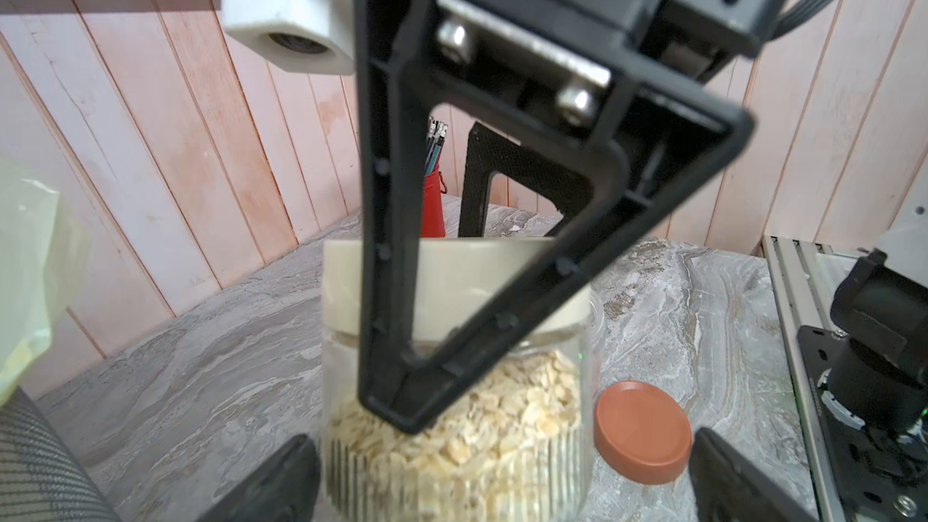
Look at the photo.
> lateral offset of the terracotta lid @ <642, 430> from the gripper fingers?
Right: 11.7 centimeters
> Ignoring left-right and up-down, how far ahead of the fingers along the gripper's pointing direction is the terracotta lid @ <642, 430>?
About 15.0 centimeters
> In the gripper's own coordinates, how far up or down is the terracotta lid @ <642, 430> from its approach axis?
Down: 19.3 centimeters
